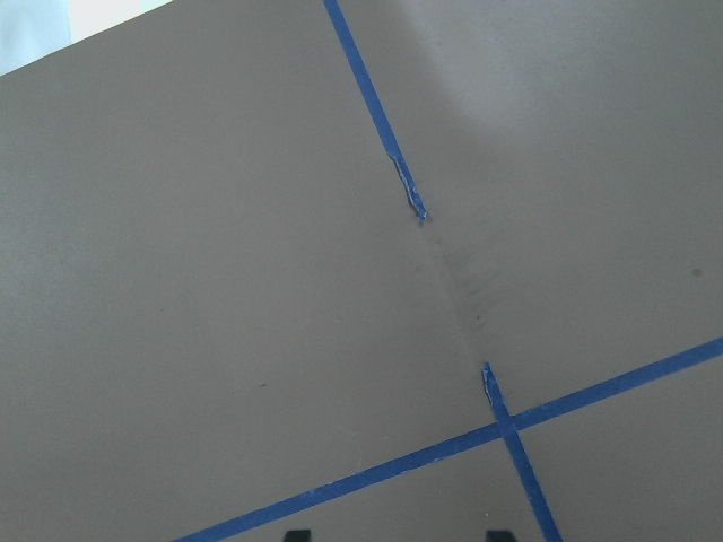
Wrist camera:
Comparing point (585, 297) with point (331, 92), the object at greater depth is point (331, 92).
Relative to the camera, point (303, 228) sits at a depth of 384 millimeters.
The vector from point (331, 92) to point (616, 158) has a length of 211 millimeters.
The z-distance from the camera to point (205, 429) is 365 millimeters.
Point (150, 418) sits 371 millimeters from the camera.
